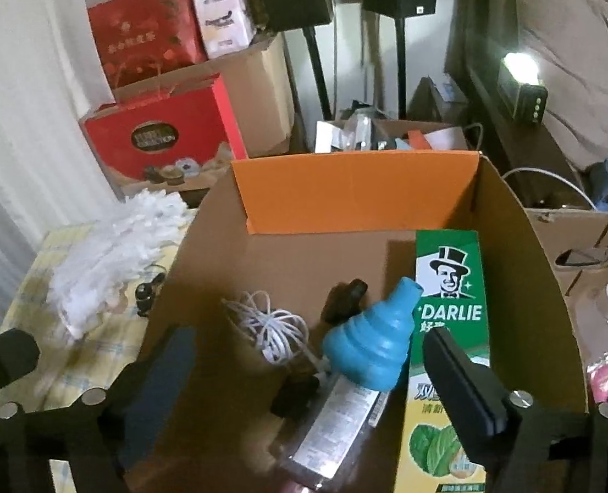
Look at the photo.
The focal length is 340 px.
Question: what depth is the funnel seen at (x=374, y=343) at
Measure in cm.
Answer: The camera is 21.0 centimeters from the funnel seen at (x=374, y=343).

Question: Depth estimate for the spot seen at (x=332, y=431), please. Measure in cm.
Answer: Around 19.3 centimeters.

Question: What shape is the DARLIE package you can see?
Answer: A long rectangular box.

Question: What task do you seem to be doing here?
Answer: I seem to be picking up items from a cardboard box or placing them into it.

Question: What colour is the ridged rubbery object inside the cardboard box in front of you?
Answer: It is bright blue.

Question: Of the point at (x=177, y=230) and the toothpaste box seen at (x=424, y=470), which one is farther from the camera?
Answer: The point at (x=177, y=230), I'd say.

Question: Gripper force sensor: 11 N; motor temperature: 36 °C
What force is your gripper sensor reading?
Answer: My gripper force sensor reads 11 N.

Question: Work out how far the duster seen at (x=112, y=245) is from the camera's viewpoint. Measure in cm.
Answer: Close to 31.8 centimeters.

